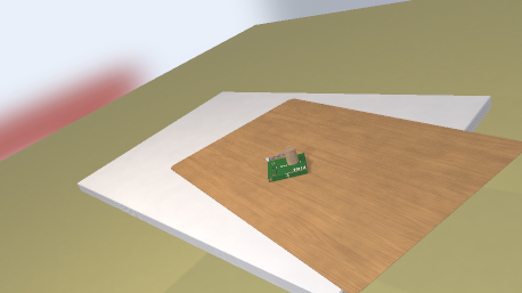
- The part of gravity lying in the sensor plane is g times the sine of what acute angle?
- 64°
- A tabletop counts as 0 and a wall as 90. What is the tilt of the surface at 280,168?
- 1°
